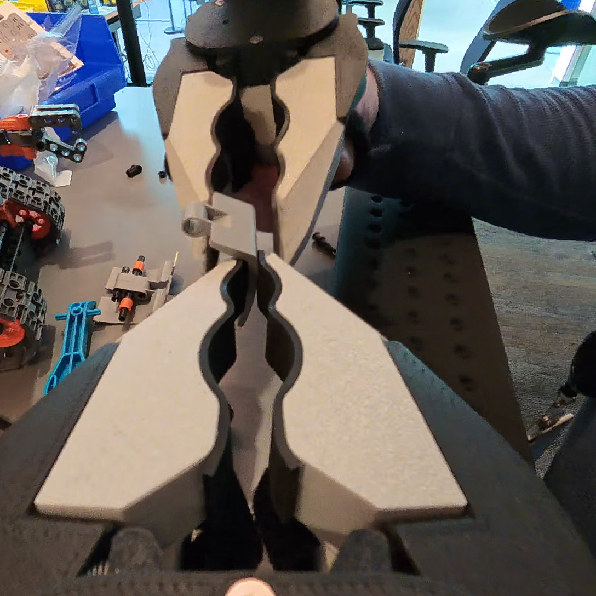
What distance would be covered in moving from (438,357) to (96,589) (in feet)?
0.720

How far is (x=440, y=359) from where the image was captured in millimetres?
245

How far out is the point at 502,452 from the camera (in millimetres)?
75

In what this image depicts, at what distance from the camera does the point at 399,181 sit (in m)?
0.315

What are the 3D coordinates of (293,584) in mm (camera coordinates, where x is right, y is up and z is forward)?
(-1, -34, 51)

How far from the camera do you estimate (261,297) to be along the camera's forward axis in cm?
12.5

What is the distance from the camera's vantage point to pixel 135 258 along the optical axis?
334 mm

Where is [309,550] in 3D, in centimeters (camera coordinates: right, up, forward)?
(0.4, -10.3, 17.8)

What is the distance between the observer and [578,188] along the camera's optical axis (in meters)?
0.316

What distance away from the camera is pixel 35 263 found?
1.065 feet

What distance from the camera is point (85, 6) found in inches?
103.18

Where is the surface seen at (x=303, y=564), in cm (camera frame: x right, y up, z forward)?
(0.1, -10.7, 17.6)

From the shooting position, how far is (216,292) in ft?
0.358
